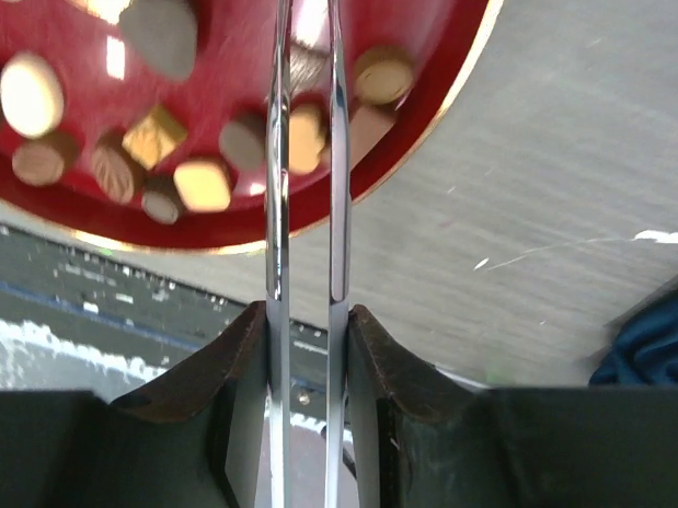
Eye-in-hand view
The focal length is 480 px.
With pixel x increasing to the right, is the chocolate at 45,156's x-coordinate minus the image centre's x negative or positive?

Negative

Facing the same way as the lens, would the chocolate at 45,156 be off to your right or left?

Left

